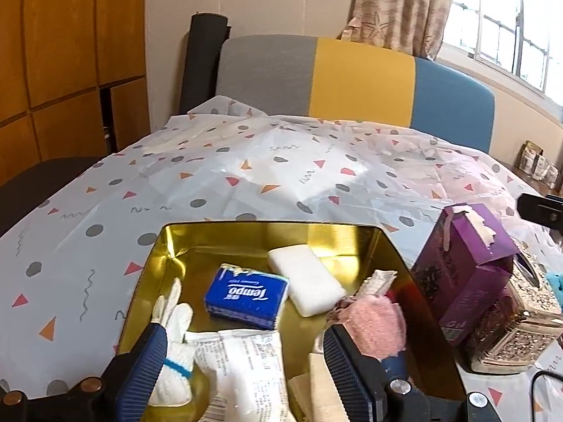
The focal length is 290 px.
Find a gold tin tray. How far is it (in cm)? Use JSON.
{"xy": [172, 247], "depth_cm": 35.7}
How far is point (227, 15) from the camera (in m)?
1.008
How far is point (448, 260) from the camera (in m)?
0.242
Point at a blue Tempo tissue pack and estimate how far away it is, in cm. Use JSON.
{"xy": [247, 296], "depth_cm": 27.4}
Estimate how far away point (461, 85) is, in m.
0.726
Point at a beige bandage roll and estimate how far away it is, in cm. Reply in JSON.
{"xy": [334, 420], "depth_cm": 17.7}
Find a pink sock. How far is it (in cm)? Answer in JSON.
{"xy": [378, 322], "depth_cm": 19.2}
